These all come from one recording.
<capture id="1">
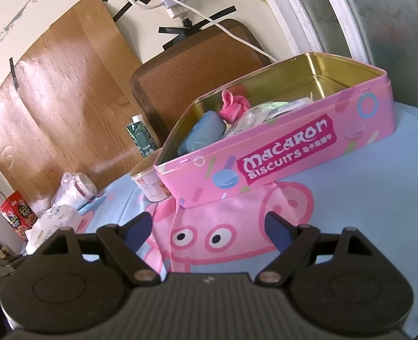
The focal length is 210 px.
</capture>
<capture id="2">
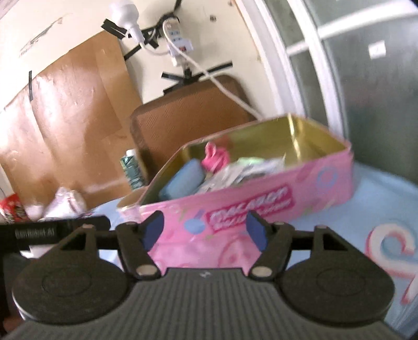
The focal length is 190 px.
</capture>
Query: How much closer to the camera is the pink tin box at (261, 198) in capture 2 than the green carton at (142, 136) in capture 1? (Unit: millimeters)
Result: 301 millimeters.
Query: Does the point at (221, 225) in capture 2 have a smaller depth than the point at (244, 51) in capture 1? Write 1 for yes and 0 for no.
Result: 1
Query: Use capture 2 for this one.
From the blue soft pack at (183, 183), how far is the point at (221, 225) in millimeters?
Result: ~132 millimeters.
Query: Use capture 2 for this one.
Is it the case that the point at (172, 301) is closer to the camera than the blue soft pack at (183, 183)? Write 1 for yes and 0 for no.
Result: 1
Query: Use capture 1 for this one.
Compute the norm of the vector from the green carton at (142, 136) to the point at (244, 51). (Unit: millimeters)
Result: ~345 millimeters.
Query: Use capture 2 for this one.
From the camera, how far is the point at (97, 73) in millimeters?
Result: ~475 millimeters.
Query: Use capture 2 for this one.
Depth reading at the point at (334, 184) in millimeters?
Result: ~184 millimeters.
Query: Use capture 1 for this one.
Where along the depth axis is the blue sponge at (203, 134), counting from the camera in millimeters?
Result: ~319 millimeters.
